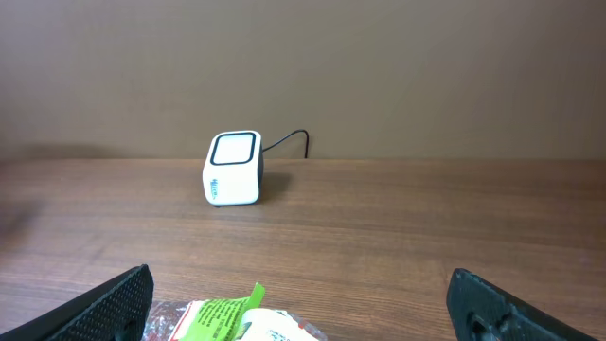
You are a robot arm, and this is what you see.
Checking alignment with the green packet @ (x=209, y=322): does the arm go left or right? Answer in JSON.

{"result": "left"}

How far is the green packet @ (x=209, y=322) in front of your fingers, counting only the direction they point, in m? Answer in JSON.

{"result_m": 0.110}

